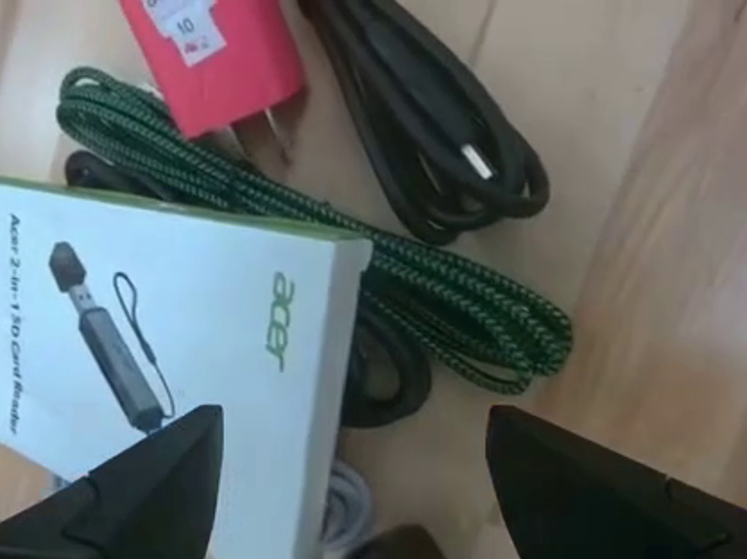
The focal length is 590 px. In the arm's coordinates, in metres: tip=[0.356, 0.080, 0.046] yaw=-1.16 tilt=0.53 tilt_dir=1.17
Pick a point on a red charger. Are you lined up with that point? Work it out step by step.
Red charger: at (214, 65)
Going straight down, the gripper lands at: (408, 400)
Offset right in the picture ≈ -0.042 m
Offset up in the picture ≈ 0.084 m
Picture right, in the arm's axes = (cos(yaw), sin(yaw)) = (cos(-1.16), sin(-1.16)) = (0.399, -0.917)
Picture up, in the arm's axes = (-sin(yaw), cos(yaw)) = (0.917, 0.399)
Move = offset right × picture right + offset up × picture up = -0.042 × (0.399, -0.917) + 0.084 × (0.917, 0.399) = (0.060, 0.072) m
Target = tip + move = (0.356, 0.080) + (0.060, 0.072) = (0.416, 0.152) m
Length of the move = √(0.060² + 0.072²) = 0.094 m
Lined up (within 0.02 m)? 0.094 ≥ 0.02, so no
